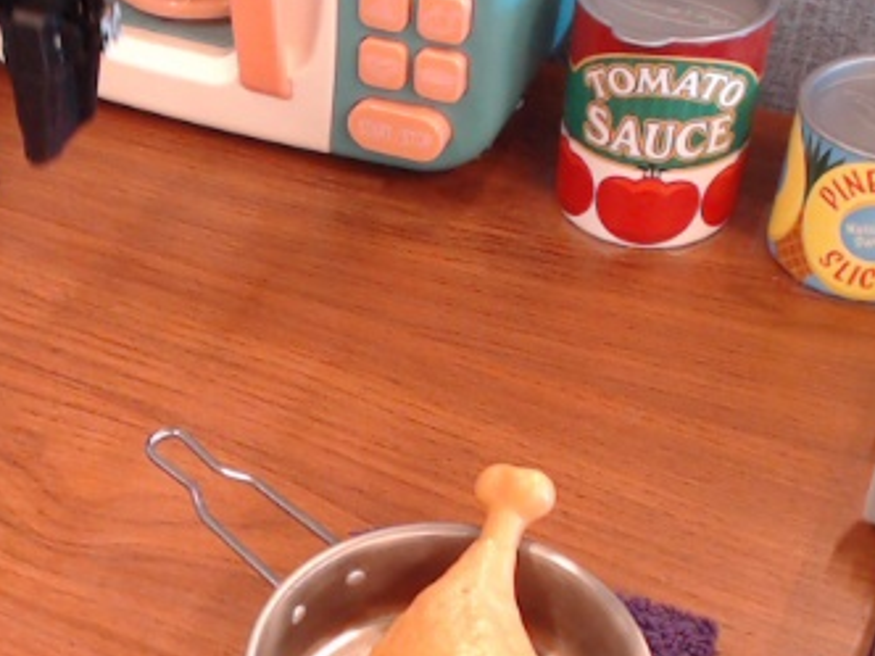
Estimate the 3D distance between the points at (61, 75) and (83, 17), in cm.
1.7
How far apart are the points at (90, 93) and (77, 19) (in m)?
0.038
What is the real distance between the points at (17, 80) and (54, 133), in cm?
1.8
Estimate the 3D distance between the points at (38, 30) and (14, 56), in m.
0.014
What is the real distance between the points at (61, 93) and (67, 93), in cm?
2.0
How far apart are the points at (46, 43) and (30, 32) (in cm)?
0.5
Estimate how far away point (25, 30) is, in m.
0.417
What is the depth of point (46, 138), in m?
0.445
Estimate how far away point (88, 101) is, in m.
0.460
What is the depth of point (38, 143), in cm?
44.8
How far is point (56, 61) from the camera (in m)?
0.424
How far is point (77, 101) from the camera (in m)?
0.459
